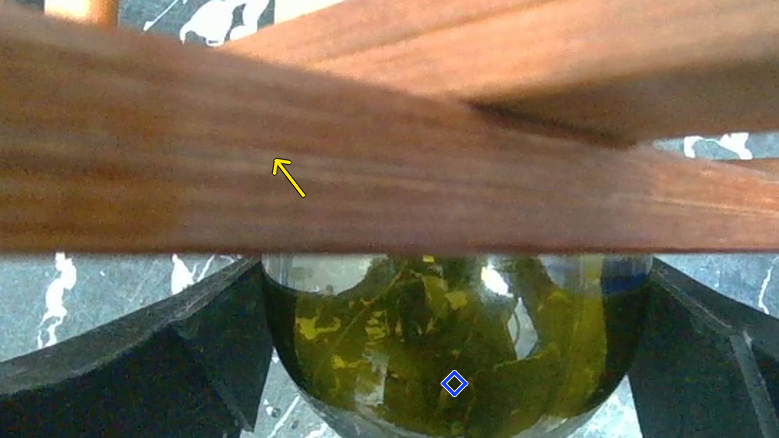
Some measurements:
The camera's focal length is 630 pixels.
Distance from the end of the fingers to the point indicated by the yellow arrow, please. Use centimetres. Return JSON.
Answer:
{"estimate_cm": 11.5}
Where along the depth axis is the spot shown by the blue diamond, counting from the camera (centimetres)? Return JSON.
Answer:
{"estimate_cm": 9.1}
